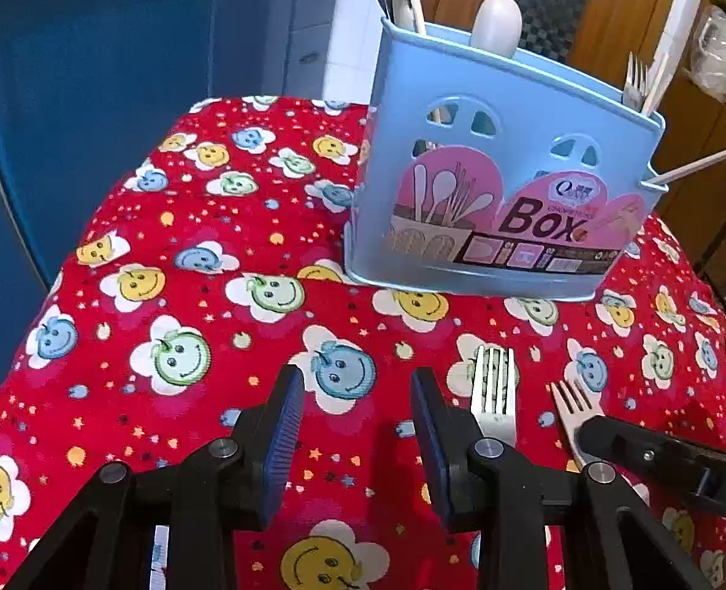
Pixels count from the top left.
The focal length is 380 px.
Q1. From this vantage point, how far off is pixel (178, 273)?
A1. 7.4 inches

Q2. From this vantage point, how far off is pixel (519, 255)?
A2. 8.0 inches

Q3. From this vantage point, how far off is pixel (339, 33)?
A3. 45.5 inches

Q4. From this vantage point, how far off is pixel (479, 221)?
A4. 7.2 inches

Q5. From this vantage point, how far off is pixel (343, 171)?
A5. 11.8 inches

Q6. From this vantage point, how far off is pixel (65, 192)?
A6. 15.2 inches

